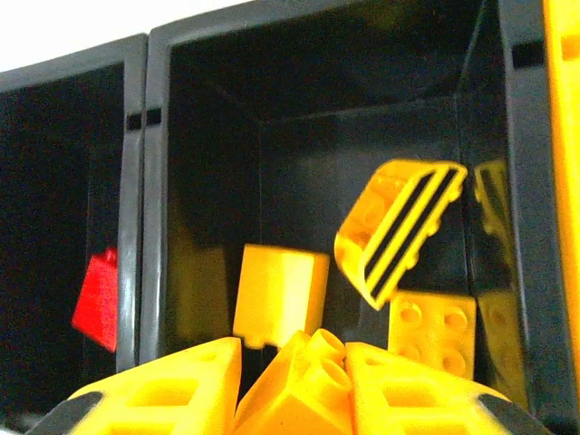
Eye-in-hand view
<question>What distance is the spot at column 62, row 259 from the camera at?</question>
<answer>about 205mm</answer>
<question>Checking: how far is the spot at column 114, row 326 from my camera right now?</question>
<answer>about 174mm</answer>
<question>In the actual world, the spot at column 410, row 141 is how far from the spot at column 62, row 259?</question>
<answer>about 202mm</answer>
<question>Between the spot at column 33, row 31 and the spot at column 410, row 141, which is nearer the lens?</question>
<answer>the spot at column 410, row 141</answer>
<question>I want to know how far the spot at column 548, row 89 is from the camera.</question>
<answer>about 85mm</answer>
<question>Estimate the distance from the camera to the spot at column 84, row 45.</question>
<answer>about 249mm</answer>
